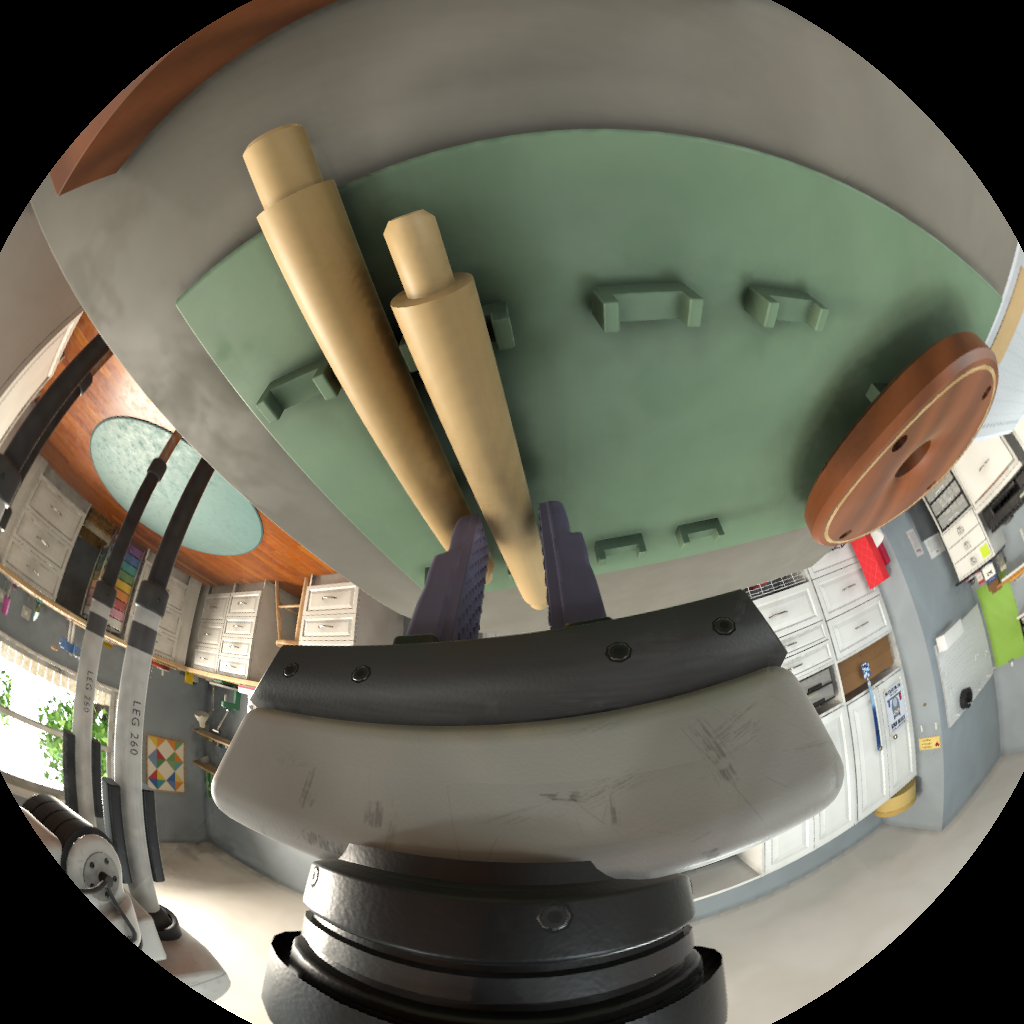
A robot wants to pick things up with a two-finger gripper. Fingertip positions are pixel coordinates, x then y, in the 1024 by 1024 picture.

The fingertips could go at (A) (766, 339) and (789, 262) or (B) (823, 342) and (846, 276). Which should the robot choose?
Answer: A

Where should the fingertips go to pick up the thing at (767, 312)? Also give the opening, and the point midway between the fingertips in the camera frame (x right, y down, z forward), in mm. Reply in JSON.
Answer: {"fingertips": [[771, 340], [789, 263]], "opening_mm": 33, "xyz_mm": [96, -75, 81]}

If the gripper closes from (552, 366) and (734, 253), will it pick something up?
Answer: Yes

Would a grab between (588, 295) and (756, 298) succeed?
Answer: No

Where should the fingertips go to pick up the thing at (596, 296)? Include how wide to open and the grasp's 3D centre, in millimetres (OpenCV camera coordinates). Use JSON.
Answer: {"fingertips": [[640, 344], [641, 251]], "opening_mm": 33, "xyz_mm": [40, -65, 88]}

